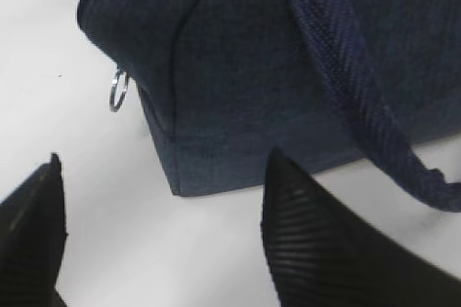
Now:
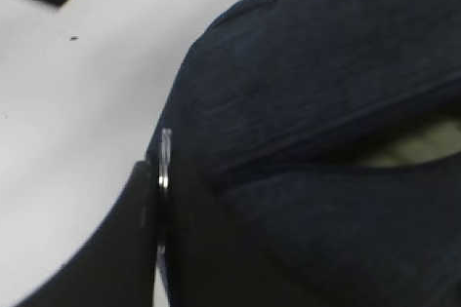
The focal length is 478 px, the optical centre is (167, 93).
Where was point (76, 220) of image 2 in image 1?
[78, 47]
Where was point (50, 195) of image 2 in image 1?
[58, 27]
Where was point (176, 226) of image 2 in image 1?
on the gripper
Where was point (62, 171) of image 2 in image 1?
[69, 9]
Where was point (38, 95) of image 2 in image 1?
out of view
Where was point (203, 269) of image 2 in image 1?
on the gripper
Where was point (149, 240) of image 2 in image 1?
on the gripper
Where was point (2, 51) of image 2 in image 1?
out of view
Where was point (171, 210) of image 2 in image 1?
on the gripper
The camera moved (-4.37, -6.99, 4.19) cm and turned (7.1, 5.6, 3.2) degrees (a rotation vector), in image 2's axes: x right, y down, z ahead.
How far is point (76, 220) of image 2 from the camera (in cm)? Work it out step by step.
Match in image 1: (78, 47)
Lens distortion: small
With the camera's turn undone = (78, 47) rotated by (-7.1, -5.6, -3.2) degrees = (28, 112)
Parallax in y = 112 - 220 = -108 px
Pixels from centre = 112 - 93 = 19 px
Depth = (focal length * move down - pixels from centre * move ahead) / parallax = (478 * (-6.99) - 19 * 4.19) / (-108) = (-3341.22 - 79.61) / (-108) = -3420.83 / (-108) = 31.7 cm
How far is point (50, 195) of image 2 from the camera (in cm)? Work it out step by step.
Match in image 1: (58, 27)
Lens distortion: small
With the camera's turn undone = (58, 27) rotated by (-7.1, -5.6, -3.2) degrees = (7, 93)
Parallax in y = 93 - 195 = -102 px
Pixels from centre = 93 - 93 = 0 px
Depth = (focal length * move down - pixels from centre * move ahead) / parallax = (478 * (-6.99) - 0 * 4.19) / (-102) = (-3341.22 - 0) / (-102) = -3341.22 / (-102) = 32.8 cm
